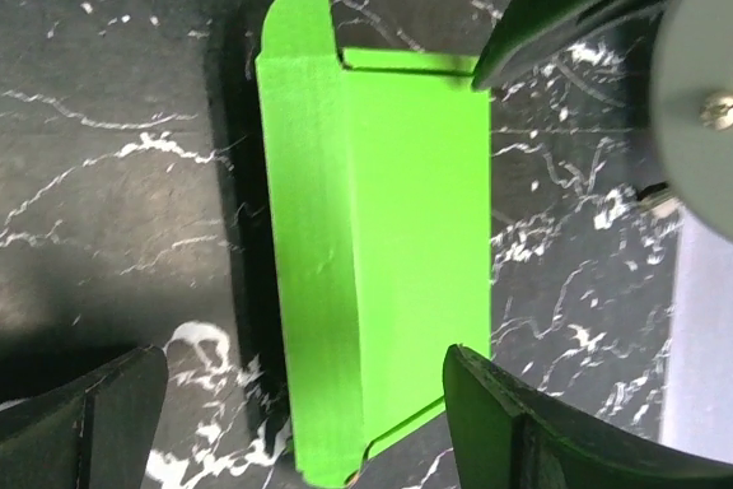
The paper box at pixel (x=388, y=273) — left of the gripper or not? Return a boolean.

False

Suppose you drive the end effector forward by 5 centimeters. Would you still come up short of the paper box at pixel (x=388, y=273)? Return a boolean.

False

